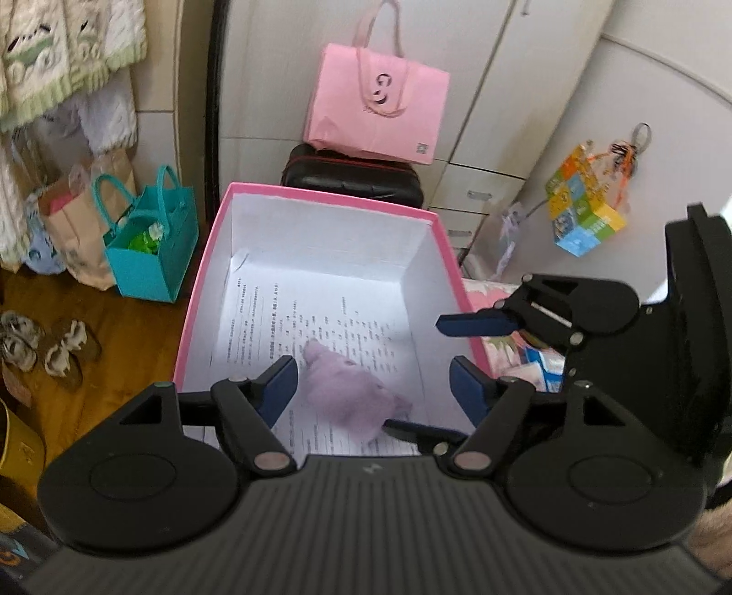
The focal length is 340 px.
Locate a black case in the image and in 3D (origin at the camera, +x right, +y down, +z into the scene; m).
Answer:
(352, 176), at (-0.039, -0.253, 0.788)

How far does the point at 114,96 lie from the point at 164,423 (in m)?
1.03

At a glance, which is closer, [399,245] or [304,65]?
[399,245]

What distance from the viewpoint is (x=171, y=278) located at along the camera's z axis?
2.617ft

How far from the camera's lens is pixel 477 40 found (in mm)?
710

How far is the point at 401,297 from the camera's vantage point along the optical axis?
384 millimetres

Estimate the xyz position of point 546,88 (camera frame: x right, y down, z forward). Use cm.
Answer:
(55.3, -60.7, 83.4)

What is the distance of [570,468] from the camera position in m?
0.05

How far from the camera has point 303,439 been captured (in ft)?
0.75

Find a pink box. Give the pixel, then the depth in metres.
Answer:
(320, 195), 0.299 metres

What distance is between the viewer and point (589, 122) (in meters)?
0.82

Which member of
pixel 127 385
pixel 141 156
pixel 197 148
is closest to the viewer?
pixel 127 385

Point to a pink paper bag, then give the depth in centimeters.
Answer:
(380, 115), 73.5 centimeters

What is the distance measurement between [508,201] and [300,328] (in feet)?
3.61

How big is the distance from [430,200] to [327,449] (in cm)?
102.1

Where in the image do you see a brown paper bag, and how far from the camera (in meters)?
(78,229), 0.634 meters

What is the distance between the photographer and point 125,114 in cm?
70.9

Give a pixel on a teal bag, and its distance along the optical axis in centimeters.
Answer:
(151, 247), 74.2 centimeters

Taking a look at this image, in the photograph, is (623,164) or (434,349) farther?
(623,164)

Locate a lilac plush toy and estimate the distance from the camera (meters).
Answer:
(348, 398), 0.244 meters

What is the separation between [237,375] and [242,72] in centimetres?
75.9

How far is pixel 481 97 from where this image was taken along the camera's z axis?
0.85 m

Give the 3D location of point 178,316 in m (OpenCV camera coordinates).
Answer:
(-0.619, 0.110, 0.983)
